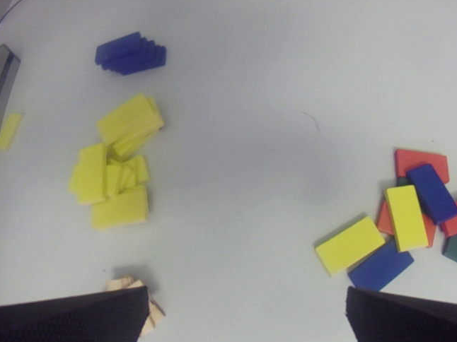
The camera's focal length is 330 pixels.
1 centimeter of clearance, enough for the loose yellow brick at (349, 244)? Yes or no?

No.

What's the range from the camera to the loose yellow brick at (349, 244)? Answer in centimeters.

Around 19.7 centimeters.

